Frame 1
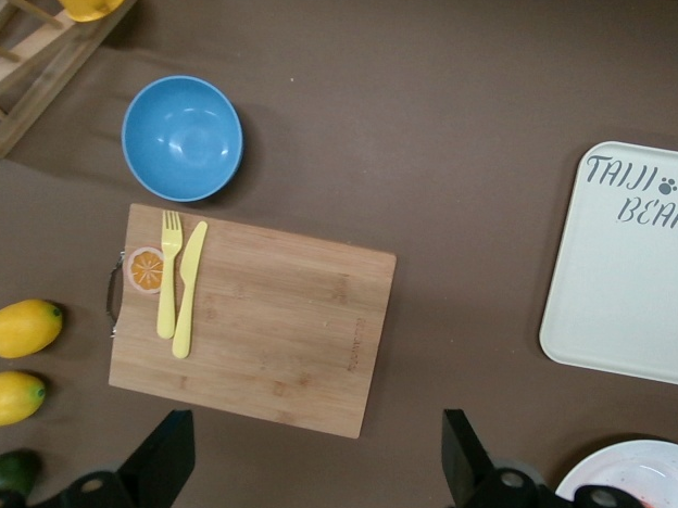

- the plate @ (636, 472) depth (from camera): 0.512 meters
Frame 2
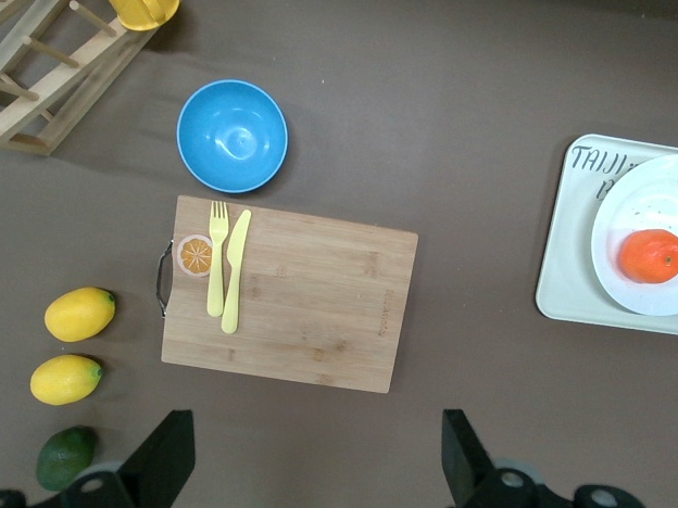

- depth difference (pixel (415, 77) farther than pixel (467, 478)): 0.457 meters
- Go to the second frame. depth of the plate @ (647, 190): 0.595 meters
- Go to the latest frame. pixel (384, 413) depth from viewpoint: 0.632 meters
